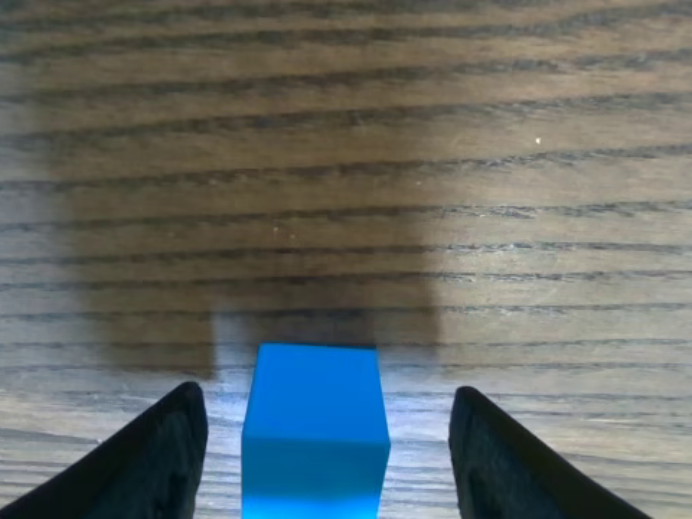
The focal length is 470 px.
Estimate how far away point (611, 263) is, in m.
0.097
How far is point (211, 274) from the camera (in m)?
0.097
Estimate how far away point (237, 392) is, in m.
0.110
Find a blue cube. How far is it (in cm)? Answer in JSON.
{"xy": [315, 418], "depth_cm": 8.6}
